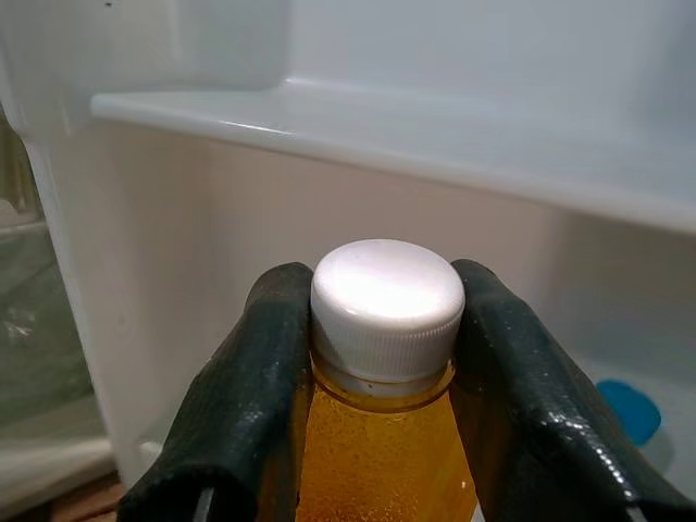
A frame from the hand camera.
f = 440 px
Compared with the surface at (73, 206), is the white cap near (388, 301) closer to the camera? yes
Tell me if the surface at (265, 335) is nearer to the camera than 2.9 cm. no
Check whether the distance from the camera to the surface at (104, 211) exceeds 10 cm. yes
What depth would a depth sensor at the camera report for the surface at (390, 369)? The camera is 7.4 cm from the surface at (390, 369).
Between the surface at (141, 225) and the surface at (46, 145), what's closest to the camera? The surface at (46, 145), it seems.
